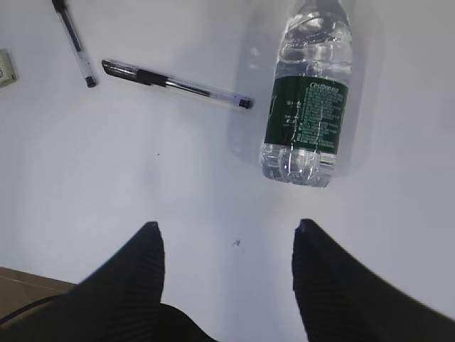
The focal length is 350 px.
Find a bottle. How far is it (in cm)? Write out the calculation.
Pixel: (315, 56)
Opposite edges: (274, 84), (347, 97)
Apparent size = √((347 − 274)² + (97 − 84)²) = 74 px
Real size ≈ 5.8 cm
Distance = focal length × real size / apparent size = 350 × 5.8 / 74 = 27.4 cm
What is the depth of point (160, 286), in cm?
11.4
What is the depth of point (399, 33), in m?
0.31
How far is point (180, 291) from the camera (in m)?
0.34
